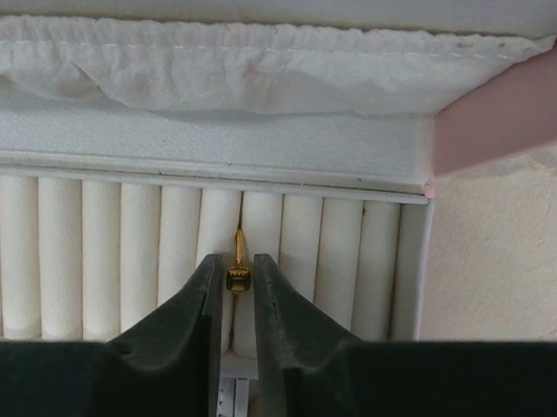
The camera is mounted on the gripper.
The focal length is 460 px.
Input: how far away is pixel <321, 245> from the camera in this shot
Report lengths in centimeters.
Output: It's 15.4 centimeters away.
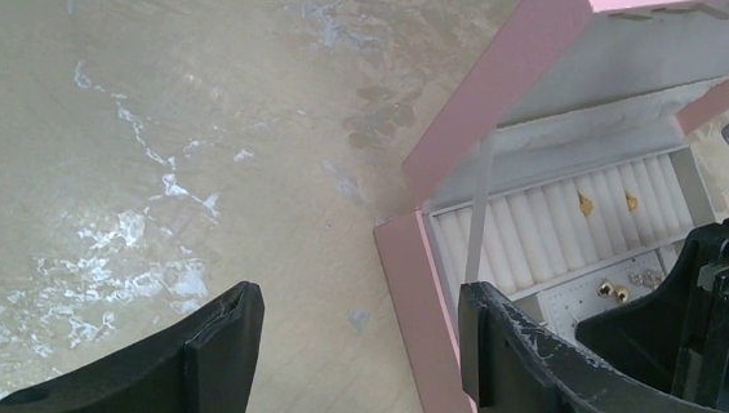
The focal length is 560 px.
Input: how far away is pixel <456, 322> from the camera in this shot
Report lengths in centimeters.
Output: It's 31.7 centimeters away.
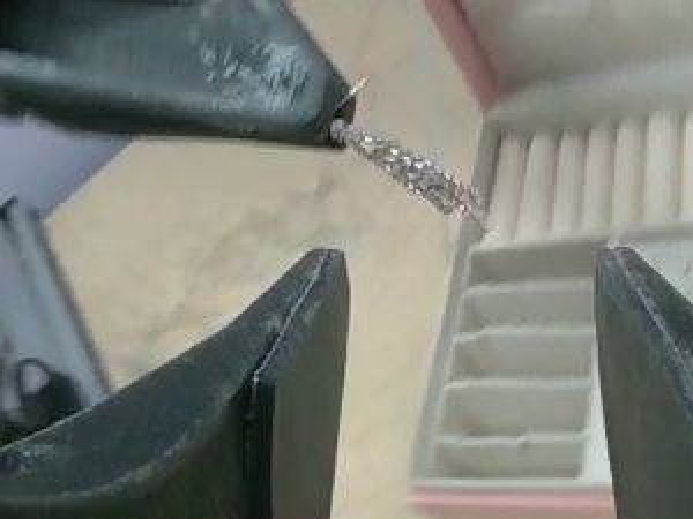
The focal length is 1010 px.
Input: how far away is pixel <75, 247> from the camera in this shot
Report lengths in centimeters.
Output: It's 69.5 centimeters away.
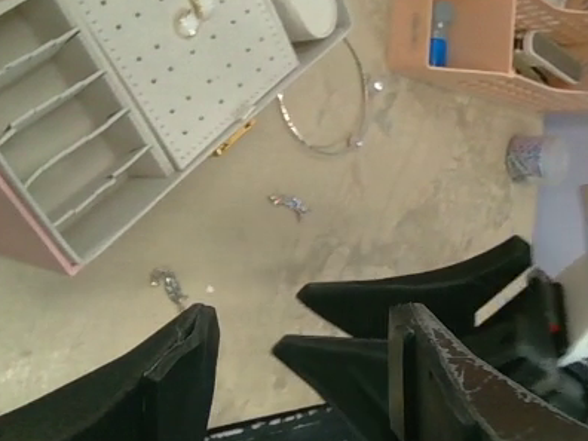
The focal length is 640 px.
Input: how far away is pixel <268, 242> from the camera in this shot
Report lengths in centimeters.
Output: It's 47.4 centimeters away.
